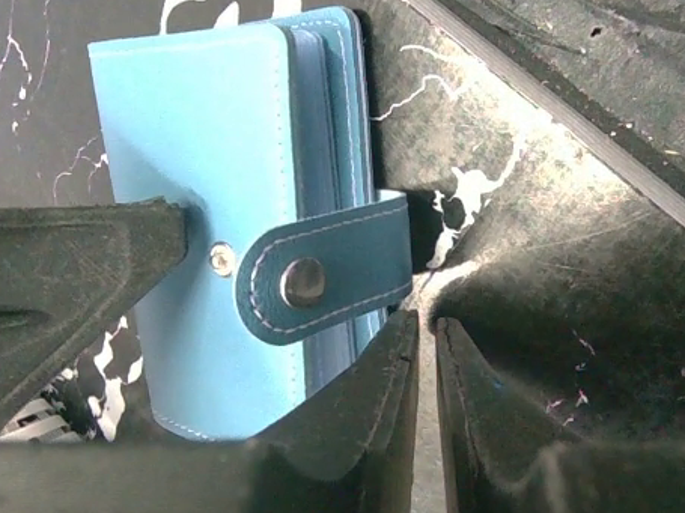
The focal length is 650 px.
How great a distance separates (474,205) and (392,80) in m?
0.034

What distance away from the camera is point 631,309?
123mm

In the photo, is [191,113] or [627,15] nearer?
[627,15]

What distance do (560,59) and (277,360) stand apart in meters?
0.092

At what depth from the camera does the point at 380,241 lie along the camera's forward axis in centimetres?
13.8

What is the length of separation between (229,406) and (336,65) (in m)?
0.088

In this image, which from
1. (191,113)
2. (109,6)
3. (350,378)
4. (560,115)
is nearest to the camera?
(350,378)

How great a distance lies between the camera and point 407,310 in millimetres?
151

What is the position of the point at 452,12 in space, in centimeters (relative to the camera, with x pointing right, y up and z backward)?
(2.5, 5.4, -14.1)

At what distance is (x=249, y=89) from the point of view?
140 millimetres

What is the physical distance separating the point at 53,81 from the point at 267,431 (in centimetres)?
17.5

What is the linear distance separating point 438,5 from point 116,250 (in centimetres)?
9.0

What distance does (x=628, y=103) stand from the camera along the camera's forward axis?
12.5 cm

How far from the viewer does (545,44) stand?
0.132 m

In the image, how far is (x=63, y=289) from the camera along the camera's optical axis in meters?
0.152

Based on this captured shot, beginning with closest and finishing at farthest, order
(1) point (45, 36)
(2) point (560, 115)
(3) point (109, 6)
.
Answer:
(2) point (560, 115), (3) point (109, 6), (1) point (45, 36)

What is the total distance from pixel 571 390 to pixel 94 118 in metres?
0.162

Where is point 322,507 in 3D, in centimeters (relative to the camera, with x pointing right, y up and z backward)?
(-0.1, -1.7, -4.5)

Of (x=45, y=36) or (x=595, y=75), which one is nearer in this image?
(x=595, y=75)

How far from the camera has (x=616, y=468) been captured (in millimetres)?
31

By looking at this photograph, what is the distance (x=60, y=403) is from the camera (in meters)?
0.266

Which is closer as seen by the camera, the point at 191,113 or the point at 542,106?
the point at 542,106

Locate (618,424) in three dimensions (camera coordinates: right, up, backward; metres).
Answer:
(0.058, -0.036, -0.130)
